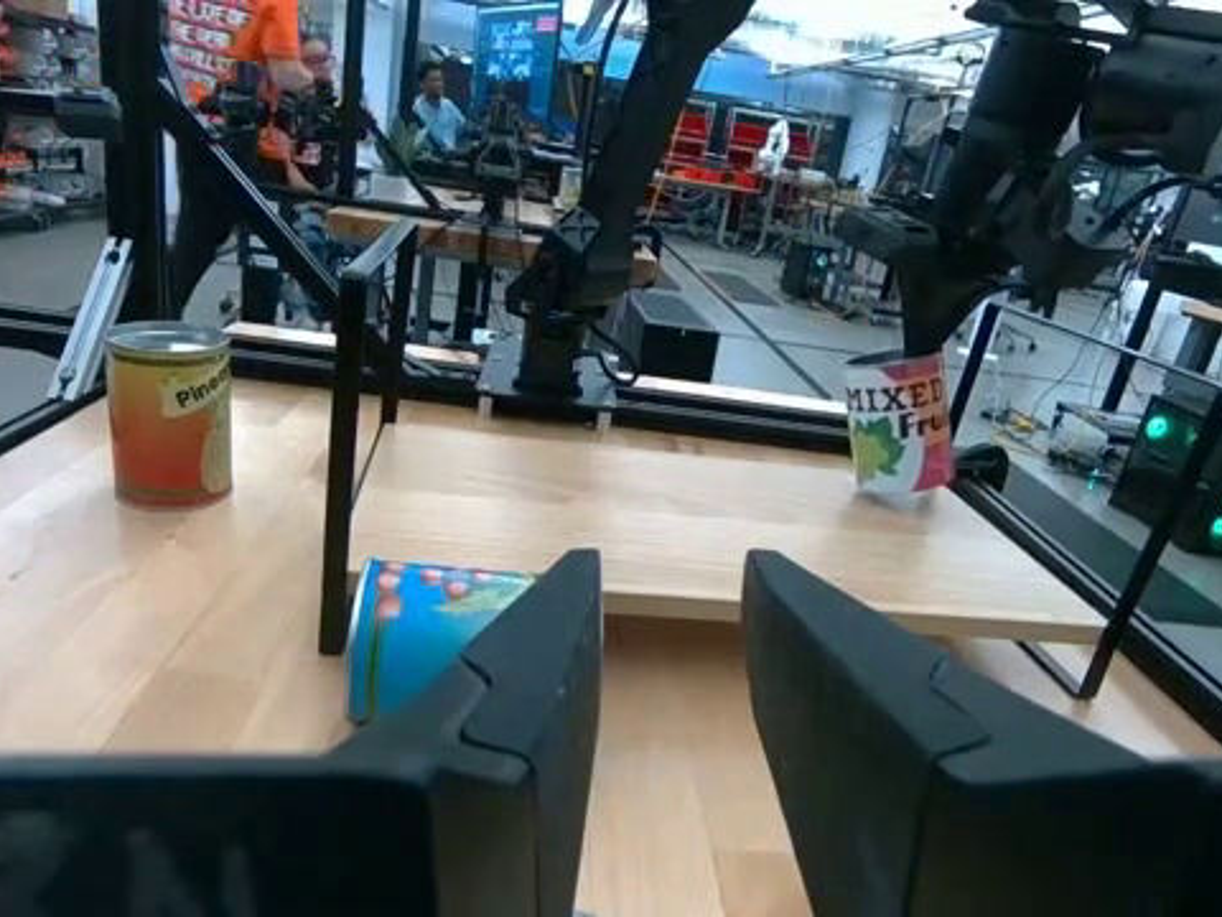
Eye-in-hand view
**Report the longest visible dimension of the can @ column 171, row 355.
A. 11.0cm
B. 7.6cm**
A

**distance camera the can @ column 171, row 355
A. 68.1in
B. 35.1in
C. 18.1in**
C

